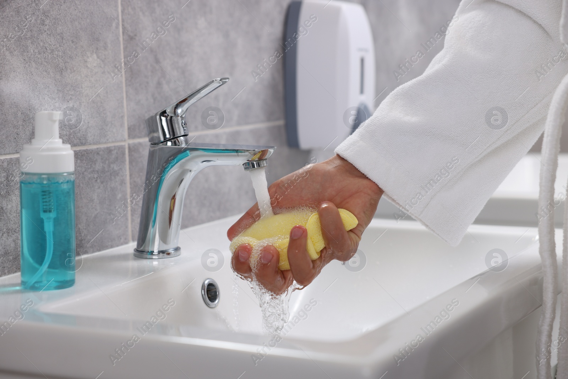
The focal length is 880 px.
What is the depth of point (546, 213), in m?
0.755
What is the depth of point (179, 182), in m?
0.863
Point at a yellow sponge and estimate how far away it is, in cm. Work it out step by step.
Pixel: (282, 232)
Opposite edges: (231, 241), (357, 222)
Apparent size = √((357 − 231)² + (241 − 222)²) = 127 px
True size ≈ 11.2 cm
Depth = focal length × true size ÷ apparent size = 880 × 11.2 ÷ 127 = 77.6 cm
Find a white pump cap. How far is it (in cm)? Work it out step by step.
Pixel: (47, 147)
Opposite edges: (47, 173), (48, 111)
Apparent size = √((48 − 47)² + (173 − 111)²) = 62 px
True size ≈ 5.2 cm
Depth = focal length × true size ÷ apparent size = 880 × 5.2 ÷ 62 = 73.8 cm
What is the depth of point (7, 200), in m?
0.801
